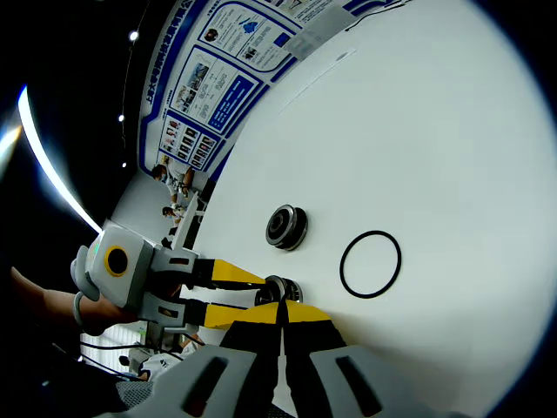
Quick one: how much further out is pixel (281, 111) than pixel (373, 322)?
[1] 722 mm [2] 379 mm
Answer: 2
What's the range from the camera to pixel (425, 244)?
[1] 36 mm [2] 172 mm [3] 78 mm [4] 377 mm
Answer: 3
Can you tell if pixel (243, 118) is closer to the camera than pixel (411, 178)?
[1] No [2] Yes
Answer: 1
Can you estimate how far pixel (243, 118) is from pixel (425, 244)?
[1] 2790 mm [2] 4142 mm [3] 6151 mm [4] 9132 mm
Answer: 1
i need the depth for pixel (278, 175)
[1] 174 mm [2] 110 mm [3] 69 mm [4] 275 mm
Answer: 4
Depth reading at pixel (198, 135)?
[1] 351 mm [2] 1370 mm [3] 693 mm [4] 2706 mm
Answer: 4
